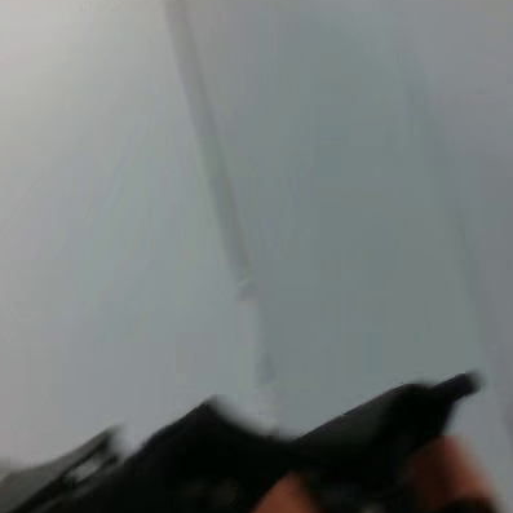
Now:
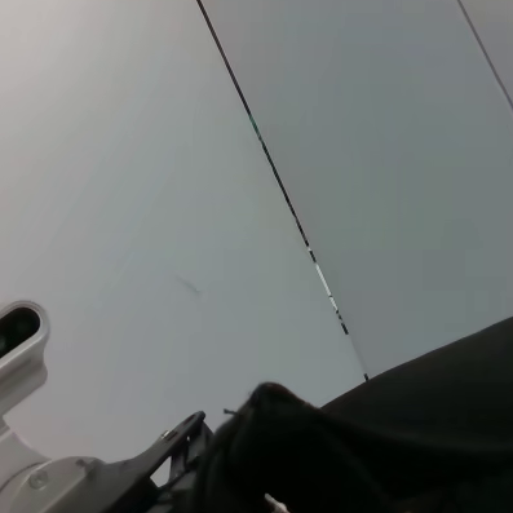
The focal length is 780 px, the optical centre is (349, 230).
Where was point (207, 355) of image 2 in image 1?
[145, 389]
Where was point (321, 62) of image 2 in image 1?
[291, 132]
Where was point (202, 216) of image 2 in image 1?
[159, 256]
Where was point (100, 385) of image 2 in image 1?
[40, 406]
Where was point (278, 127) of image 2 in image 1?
[242, 182]
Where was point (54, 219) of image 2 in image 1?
[20, 242]
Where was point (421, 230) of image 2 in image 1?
[362, 299]
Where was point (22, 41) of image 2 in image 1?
[14, 72]
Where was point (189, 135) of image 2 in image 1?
[158, 178]
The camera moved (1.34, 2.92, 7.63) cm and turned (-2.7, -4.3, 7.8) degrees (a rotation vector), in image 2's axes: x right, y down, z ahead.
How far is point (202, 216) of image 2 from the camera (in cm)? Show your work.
Same point in image 1: (159, 256)
Lens distortion: small
Without the rotation = (159, 256) rotated by (2.7, 4.3, -7.8) degrees = (223, 240)
Disparity in y = 240 - 216 = 24 px
Pixels from centre = 240 - 230 = 10 px
Depth = (focal length · move down - pixels from centre · move ahead) / disparity = (780 · 2.92 - 10 · 7.63) / 24 = (2277.6 - 76.3) / 24 = 2201.3 / 24 = 91.7 cm
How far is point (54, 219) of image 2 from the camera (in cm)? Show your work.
Same point in image 1: (20, 242)
Lens distortion: small
Without the rotation = (20, 242) rotated by (2.7, 4.3, -7.8) degrees = (89, 245)
Disparity in x = 89 - 54 = 35 px
Pixels from centre = 89 - 349 = -260 px
Depth = (focal length · move right - pixels from centre · move ahead) / disparity = (780 · 1.34 - (-260) · 7.63) / 35 = (1045.2 - (-1983.8)) / 35 = 3029 / 35 = 86.5 cm
